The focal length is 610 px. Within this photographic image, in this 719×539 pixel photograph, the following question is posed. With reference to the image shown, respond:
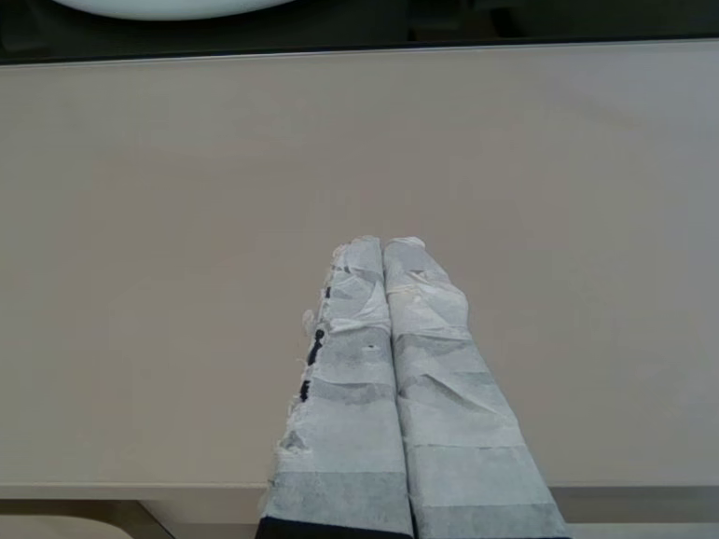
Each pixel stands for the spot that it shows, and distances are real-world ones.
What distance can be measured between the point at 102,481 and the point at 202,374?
5.8 centimetres

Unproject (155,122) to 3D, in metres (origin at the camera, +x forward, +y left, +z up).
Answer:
(0.358, 0.122, 0.087)

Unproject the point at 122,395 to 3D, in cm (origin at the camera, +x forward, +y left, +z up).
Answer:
(25.3, 10.2, -5.4)

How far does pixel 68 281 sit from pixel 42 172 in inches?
3.32

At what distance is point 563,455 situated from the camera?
23.4 cm

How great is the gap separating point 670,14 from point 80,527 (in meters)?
0.445

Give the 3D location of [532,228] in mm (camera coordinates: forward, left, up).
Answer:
(304, -85, 20)

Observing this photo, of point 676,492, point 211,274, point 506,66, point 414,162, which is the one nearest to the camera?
point 676,492

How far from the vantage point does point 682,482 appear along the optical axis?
22.7 cm

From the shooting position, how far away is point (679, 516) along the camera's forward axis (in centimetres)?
23.0

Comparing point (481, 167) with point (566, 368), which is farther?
point (481, 167)

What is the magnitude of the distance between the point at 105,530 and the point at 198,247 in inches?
5.33

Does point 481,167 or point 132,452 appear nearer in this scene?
point 132,452

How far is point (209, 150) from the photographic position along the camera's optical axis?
1.125 ft

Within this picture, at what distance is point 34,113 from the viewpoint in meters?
0.367

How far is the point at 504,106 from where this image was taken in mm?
359

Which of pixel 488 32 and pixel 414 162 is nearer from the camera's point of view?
pixel 414 162

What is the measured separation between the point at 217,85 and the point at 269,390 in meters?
0.213

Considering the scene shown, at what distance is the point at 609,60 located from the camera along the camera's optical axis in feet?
1.253

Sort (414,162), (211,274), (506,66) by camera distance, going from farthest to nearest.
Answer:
(506,66) > (414,162) > (211,274)

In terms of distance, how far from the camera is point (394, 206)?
315mm

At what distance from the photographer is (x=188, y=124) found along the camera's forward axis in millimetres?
356

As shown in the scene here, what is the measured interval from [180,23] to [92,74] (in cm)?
6.9
